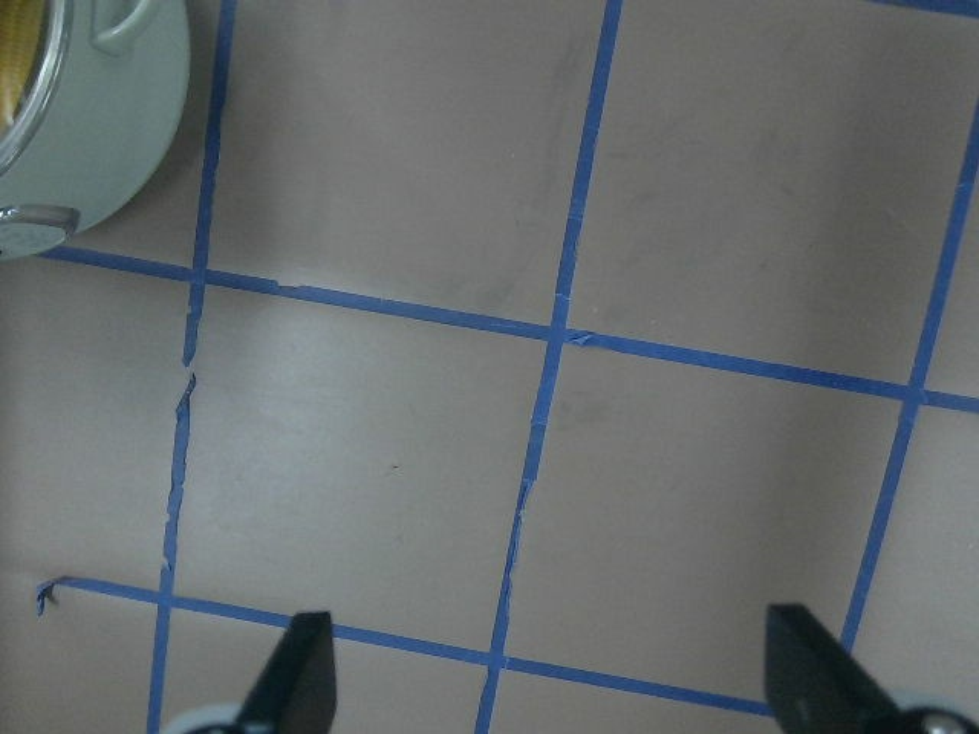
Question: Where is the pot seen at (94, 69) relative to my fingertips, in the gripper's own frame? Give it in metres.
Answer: The TCP reaches the pot seen at (94, 69) after a tool-frame translation of 0.209 metres to the left, 0.185 metres up and 0.204 metres forward.

